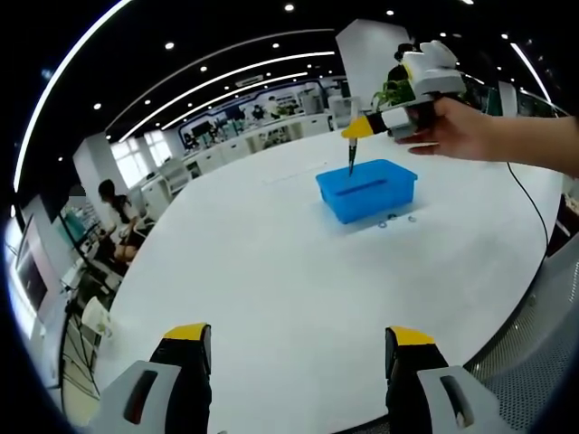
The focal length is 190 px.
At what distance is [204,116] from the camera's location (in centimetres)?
421.9

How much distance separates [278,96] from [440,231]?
5.742 meters

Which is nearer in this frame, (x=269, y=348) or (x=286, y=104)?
(x=269, y=348)

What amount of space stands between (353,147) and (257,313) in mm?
256

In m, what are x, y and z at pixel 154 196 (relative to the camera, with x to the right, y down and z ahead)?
(-2.344, -0.625, 2.360)

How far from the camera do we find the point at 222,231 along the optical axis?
0.400m

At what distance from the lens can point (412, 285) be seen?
194 millimetres

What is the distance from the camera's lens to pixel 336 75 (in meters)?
4.109

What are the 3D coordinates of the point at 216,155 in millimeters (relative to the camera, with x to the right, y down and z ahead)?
(-1174, -1130, 2326)

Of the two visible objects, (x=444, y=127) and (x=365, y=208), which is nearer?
(x=444, y=127)

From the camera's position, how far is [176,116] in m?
4.078

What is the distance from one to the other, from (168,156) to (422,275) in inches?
253.78

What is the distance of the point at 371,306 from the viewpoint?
0.191m

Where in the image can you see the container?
(367, 187)

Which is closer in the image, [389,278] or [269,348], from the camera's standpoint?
[269,348]

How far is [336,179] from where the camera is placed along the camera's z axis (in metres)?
0.376

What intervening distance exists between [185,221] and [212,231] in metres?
0.178

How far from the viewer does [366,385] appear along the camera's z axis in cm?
12.6
